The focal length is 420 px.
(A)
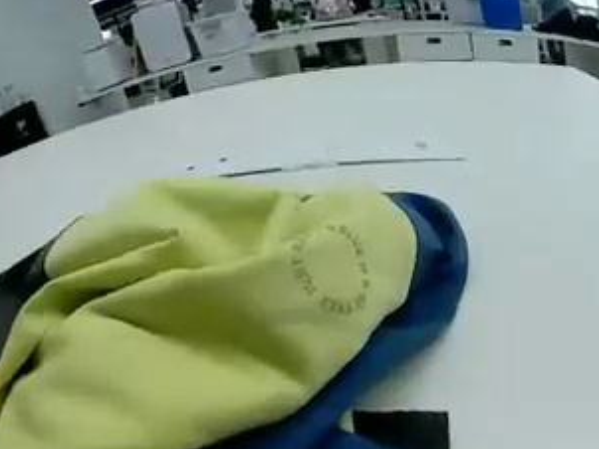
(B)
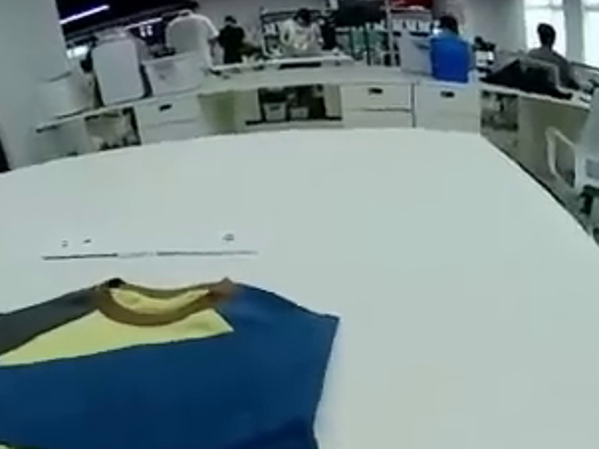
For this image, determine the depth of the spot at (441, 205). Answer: about 56.2 cm
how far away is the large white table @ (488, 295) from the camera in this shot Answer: about 37.1 cm
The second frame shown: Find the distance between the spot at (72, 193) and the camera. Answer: about 74.6 cm
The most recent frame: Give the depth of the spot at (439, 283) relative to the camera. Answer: about 39.1 cm
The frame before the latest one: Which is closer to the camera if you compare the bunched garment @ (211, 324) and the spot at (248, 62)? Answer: the bunched garment @ (211, 324)
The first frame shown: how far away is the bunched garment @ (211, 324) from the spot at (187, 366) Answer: about 1.6 cm
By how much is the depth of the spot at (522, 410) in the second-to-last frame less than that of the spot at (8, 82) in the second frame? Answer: 220.6 cm
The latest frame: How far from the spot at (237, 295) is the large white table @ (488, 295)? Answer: about 24.1 cm
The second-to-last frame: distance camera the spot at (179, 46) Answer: about 210.5 cm
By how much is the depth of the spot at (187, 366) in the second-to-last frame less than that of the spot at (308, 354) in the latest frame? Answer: 17.3 cm
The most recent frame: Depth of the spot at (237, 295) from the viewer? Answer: about 36.9 cm
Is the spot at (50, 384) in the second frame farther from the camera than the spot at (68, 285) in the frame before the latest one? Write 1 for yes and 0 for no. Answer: 1
